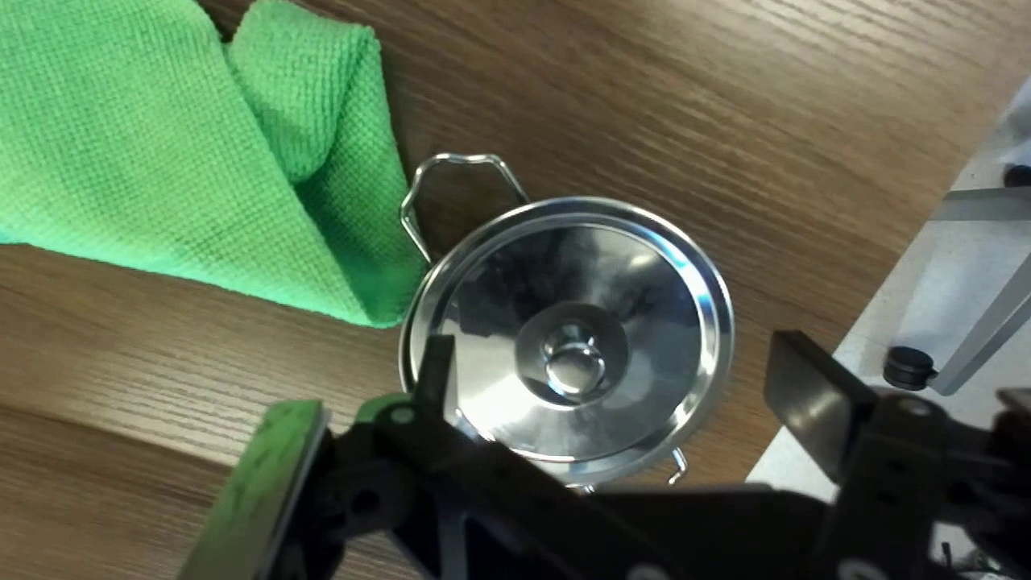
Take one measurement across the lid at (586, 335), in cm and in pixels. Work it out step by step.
Physical size ≈ 9.9 cm
Opposite edges: (443, 260), (712, 402)
Size in the image = sqrt((712 - 443)^2 + (402 - 260)^2) = 304 px
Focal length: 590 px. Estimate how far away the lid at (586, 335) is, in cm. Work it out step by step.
Depth = focal length * physical size / size in the image = 590 * 9.9 / 304 = 19.2 cm
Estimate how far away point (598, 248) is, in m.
0.173
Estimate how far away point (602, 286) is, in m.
0.177
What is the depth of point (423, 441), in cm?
10.4
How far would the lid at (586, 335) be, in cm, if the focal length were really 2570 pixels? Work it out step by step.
Depth = focal length * physical size / size in the image = 2570 * 9.9 / 304 = 83.7 cm
